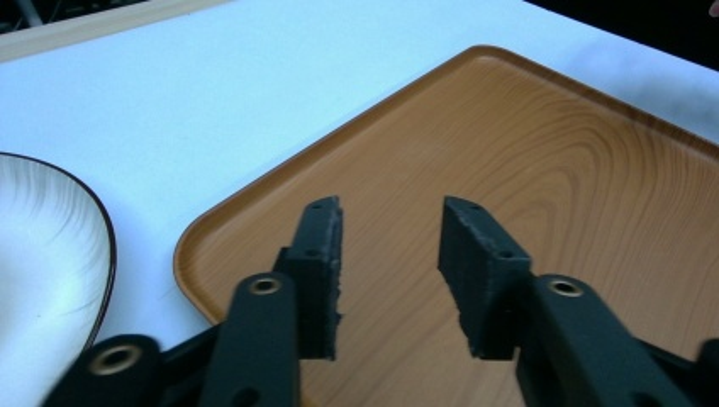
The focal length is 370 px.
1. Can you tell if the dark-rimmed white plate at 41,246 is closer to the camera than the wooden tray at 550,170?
yes
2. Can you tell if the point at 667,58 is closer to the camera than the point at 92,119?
no
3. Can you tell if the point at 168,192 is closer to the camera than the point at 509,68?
yes
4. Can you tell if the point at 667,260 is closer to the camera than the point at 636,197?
yes
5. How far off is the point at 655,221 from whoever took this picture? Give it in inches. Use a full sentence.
From the lens, the point at 655,221 is about 10.2 inches away.
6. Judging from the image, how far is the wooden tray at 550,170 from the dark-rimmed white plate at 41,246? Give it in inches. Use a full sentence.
In the real scene, the wooden tray at 550,170 and the dark-rimmed white plate at 41,246 are separated by 12.8 inches, point to point.
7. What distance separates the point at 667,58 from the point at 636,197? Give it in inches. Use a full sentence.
The straight-line distance between the point at 667,58 and the point at 636,197 is 12.2 inches.
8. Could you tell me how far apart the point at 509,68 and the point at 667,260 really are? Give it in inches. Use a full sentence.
The point at 667,260 lies at a distance from the point at 509,68 of about 9.3 inches.
